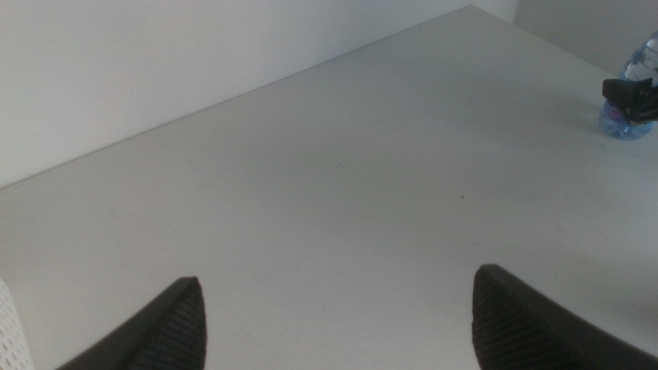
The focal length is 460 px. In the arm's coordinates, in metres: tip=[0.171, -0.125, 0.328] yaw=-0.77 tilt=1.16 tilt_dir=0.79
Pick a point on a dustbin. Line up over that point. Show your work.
Dustbin: at (5, 324)
Spot straight below the gripper: below the picture
Error right in the picture ≈ -0.301 m
Error up in the picture ≈ 0.158 m
Picture right, in the arm's axes = (cos(yaw), sin(yaw)) = (cos(-0.77), sin(-0.77)) = (0.718, -0.696)
Picture up, in the arm's axes = (-sin(yaw), cos(yaw)) = (0.696, 0.718)
Move = error right · picture right + error up · picture up = -0.301 · (0.718, -0.696) + 0.158 · (0.696, 0.718) = (-0.106, 0.323) m
New position = tip + move = (0.171, -0.125) + (-0.106, 0.323) = (0.065, 0.198) m
Length of the move = √((-0.106)² + 0.323²) = 0.340 m
Lined up before moving (within 0.02 m)? 0.340 ≥ 0.02, so no
